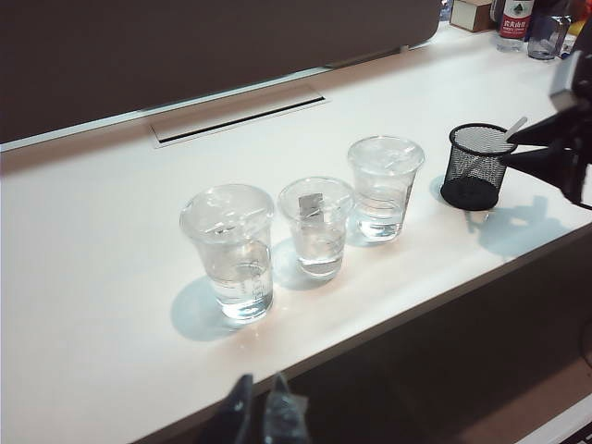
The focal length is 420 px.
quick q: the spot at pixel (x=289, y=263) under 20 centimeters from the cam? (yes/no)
No
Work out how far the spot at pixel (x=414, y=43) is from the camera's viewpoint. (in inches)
44.6 inches
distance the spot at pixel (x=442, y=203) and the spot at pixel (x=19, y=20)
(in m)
0.771 meters
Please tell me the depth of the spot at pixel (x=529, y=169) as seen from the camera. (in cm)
51.0 centimeters
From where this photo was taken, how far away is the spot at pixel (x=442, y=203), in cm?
64.5 centimeters
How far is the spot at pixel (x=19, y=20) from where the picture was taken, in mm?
716 millimeters
